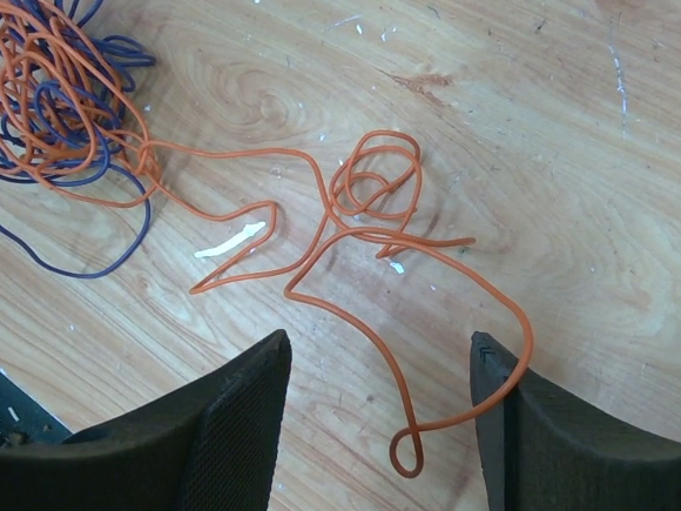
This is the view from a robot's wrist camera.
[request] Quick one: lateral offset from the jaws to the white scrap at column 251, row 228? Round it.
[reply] Approximately 6 centimeters to the left.
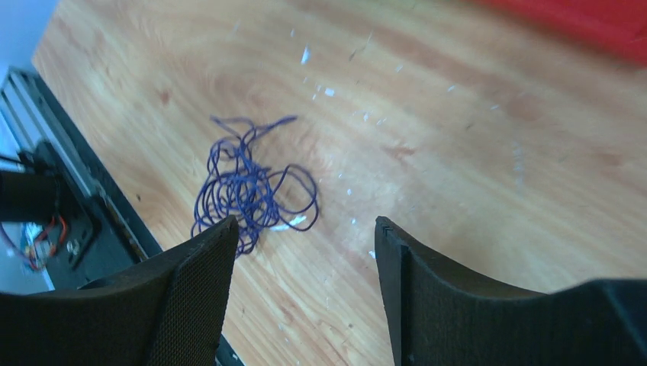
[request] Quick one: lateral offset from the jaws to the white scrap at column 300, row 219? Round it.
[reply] Approximately 1 centimeter to the left.
